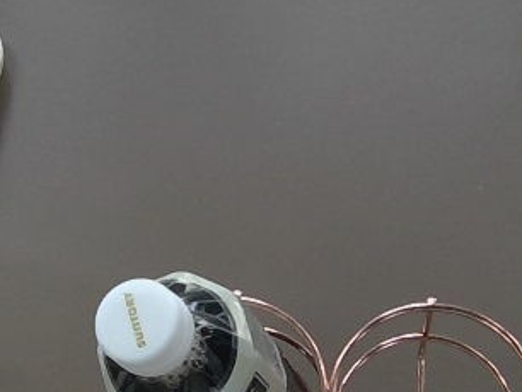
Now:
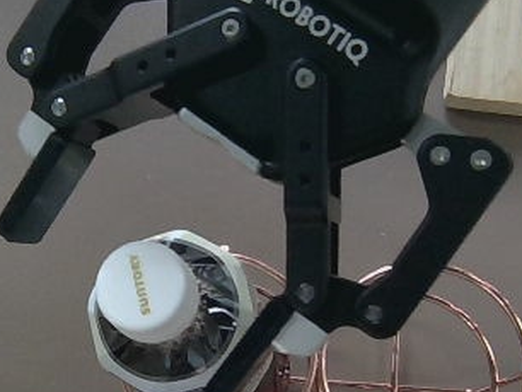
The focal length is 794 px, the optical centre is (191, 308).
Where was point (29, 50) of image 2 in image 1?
moved
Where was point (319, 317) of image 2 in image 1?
moved
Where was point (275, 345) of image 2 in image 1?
moved
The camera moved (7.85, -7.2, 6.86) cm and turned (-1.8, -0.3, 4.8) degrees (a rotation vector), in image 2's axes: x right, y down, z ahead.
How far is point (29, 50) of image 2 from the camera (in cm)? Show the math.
In image 1: it moved, so can't triangulate
Depth by eye ≈ 22.5 cm
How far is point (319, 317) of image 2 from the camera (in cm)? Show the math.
In image 1: it moved, so can't triangulate
Depth by eye ≈ 21.0 cm
